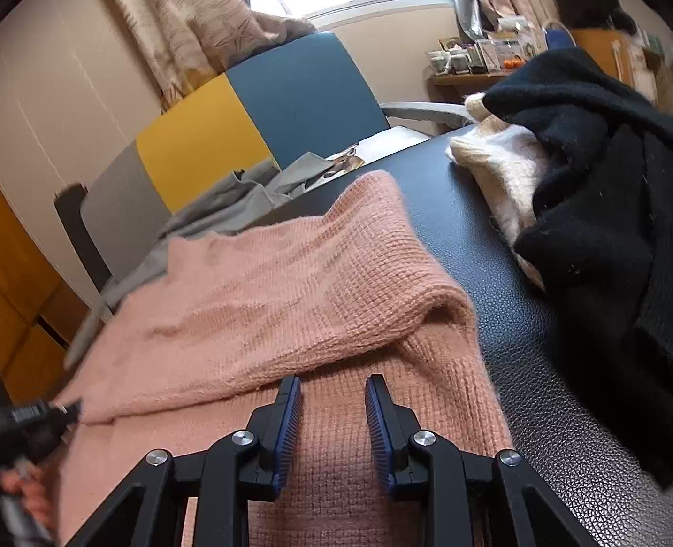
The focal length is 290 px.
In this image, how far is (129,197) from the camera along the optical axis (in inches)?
30.44

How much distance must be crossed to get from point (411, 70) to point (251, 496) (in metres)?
1.357

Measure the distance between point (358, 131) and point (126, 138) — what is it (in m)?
0.919

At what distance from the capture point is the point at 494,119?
240 mm

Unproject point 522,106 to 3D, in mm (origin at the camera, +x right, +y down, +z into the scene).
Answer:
(134, -126, 153)

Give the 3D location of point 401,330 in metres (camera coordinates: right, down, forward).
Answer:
(0.026, 0.022, 0.113)

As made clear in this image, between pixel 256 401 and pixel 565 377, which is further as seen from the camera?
pixel 256 401

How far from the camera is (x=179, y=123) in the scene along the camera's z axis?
0.729 meters

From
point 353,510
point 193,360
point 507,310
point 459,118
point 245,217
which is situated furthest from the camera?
point 245,217

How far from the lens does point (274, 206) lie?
60.9 centimetres

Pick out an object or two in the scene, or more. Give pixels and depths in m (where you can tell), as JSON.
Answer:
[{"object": "black padded table", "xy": [556, 399], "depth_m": 0.086}, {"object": "cluttered shelf", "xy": [481, 56]}, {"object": "pink knit sweater", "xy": [284, 282], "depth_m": 0.191}]

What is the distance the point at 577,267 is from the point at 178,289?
12.78 inches

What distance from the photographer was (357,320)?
12.2 centimetres

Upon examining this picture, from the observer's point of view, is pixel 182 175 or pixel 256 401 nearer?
pixel 256 401

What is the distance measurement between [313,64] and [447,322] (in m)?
0.922

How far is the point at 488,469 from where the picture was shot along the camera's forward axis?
0.189 feet

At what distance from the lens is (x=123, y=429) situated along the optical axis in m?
0.137

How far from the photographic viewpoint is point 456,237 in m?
0.188
